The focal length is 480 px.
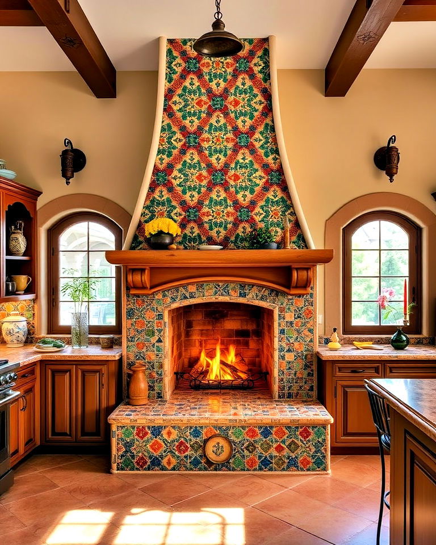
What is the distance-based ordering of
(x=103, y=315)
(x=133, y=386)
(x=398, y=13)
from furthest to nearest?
(x=103, y=315) → (x=133, y=386) → (x=398, y=13)

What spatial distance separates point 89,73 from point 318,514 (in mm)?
3915

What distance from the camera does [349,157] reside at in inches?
185

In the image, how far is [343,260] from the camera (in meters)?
4.80

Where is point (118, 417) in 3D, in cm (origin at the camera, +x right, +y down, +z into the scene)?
(-79, 115, 383)

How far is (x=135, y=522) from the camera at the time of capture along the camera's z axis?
3.04 metres

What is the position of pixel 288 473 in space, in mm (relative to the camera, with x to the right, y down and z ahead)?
(555, 1579, 3779)

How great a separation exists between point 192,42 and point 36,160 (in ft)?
6.22

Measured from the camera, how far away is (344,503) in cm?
330

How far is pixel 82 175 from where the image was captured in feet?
15.6

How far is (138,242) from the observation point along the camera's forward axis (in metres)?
4.26

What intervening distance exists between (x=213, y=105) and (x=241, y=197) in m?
0.87

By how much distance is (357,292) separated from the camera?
483 cm

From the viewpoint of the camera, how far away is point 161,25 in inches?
157

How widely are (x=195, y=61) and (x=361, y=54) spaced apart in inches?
56.5

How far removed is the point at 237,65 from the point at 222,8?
65 centimetres

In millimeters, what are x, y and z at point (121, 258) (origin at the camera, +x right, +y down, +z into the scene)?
(-804, -116, 4023)

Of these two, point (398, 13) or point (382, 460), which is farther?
point (398, 13)

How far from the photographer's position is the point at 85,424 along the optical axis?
4227 millimetres

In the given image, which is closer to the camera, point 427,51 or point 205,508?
point 205,508

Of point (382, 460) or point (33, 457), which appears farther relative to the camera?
point (33, 457)

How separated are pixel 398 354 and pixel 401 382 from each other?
172 centimetres

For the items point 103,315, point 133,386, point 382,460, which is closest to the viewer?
point 382,460
